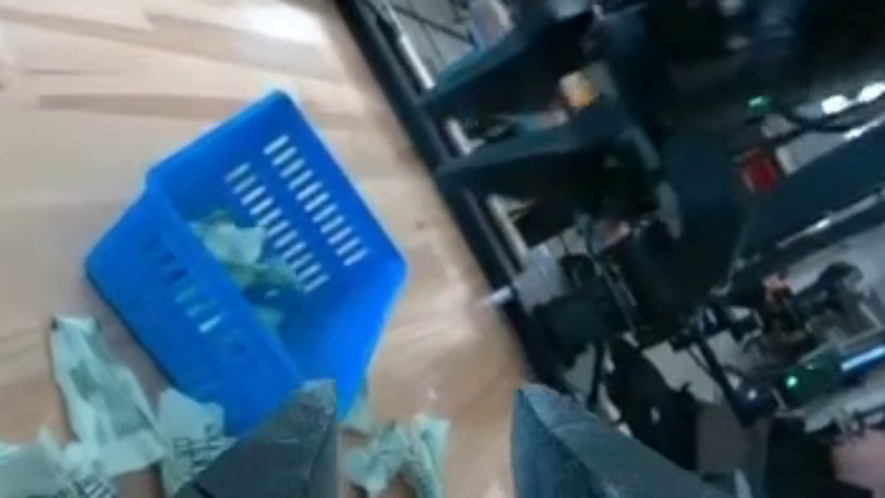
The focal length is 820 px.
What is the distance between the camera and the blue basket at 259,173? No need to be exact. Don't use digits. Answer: forty-two centimetres
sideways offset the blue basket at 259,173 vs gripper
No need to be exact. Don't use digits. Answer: six centimetres to the left
